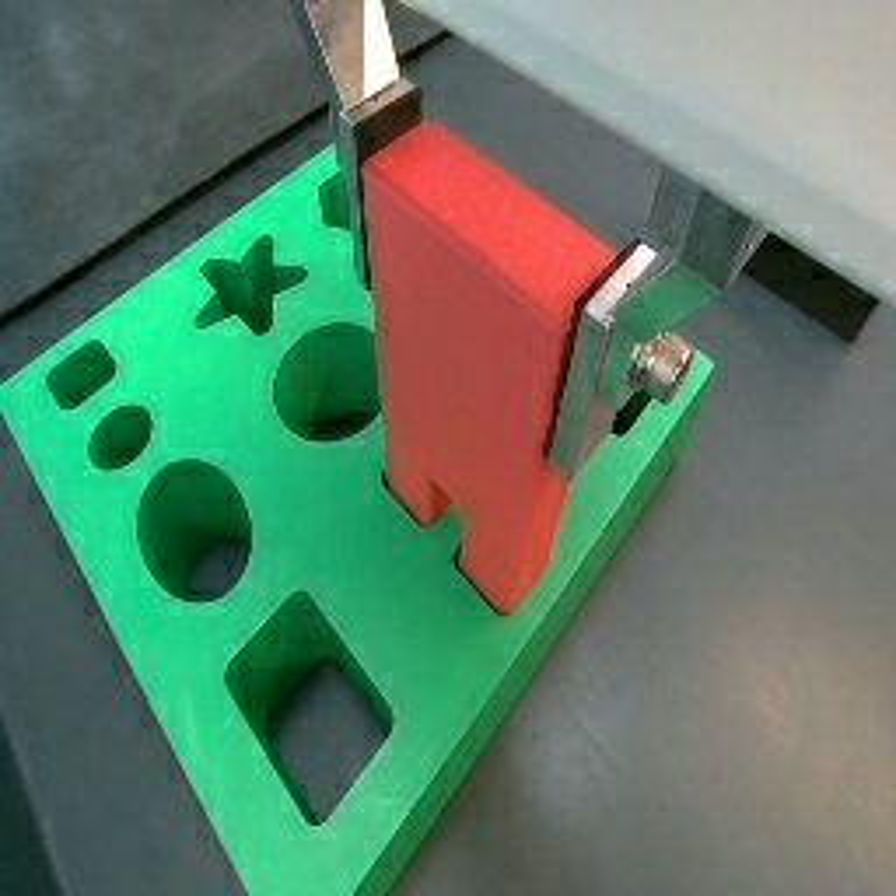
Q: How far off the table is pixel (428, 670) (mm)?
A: It's 47mm up.
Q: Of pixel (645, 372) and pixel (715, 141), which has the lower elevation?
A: Pixel (645, 372) is lower.
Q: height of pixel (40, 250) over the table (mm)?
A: It's 25mm up.
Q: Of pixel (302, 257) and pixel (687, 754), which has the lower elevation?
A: Pixel (687, 754) is lower.
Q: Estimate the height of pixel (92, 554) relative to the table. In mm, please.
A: It's 48mm up.
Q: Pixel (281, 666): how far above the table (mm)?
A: It's 18mm up.
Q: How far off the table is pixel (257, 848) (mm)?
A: It's 48mm up.
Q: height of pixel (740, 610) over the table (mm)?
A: Its height is 0mm.
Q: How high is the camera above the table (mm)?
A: The camera is at 235mm.
